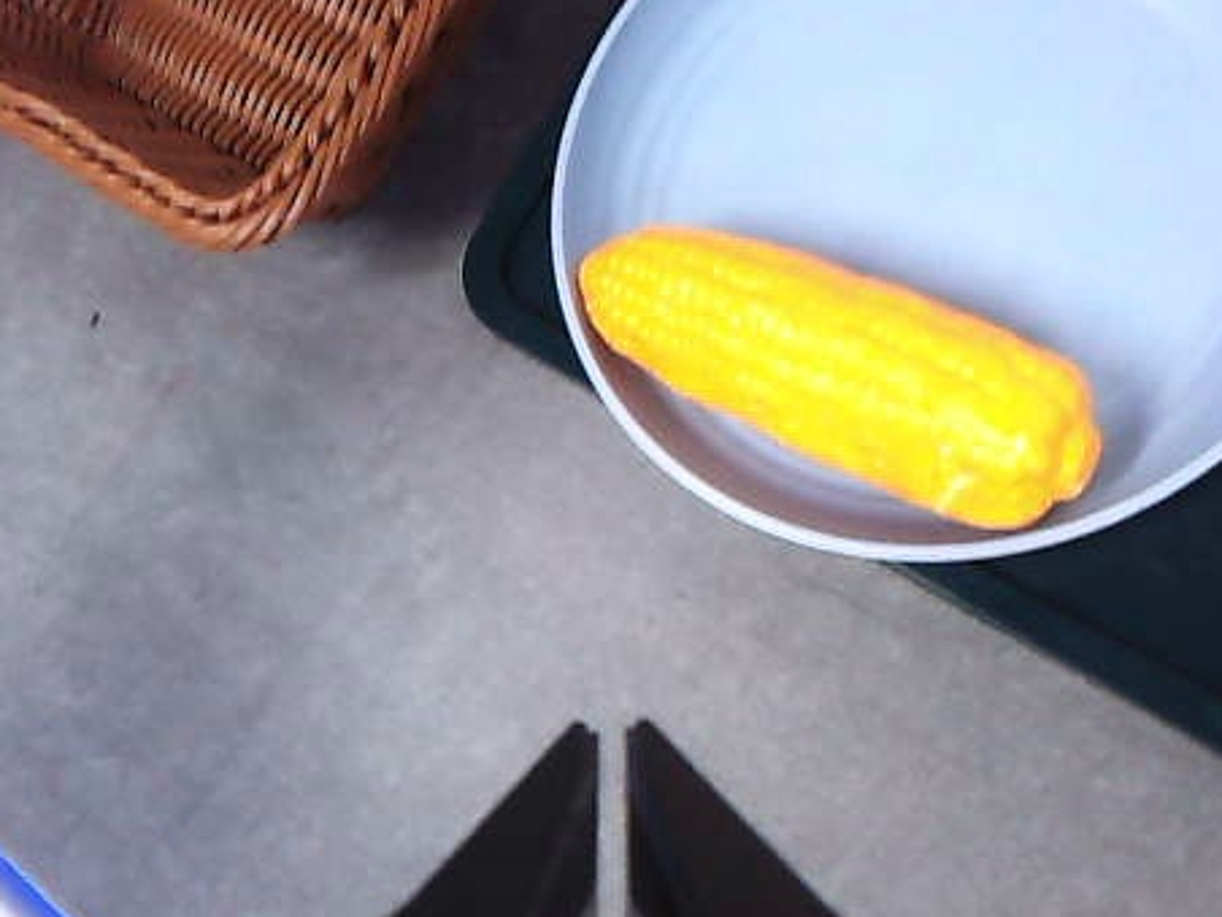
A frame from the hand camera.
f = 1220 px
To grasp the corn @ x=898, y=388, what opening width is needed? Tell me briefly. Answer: Around 0.045 m across.
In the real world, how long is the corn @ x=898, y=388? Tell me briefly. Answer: I'd put the corn @ x=898, y=388 at 0.135 m.
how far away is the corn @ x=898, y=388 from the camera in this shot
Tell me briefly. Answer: Approximately 0.272 m.
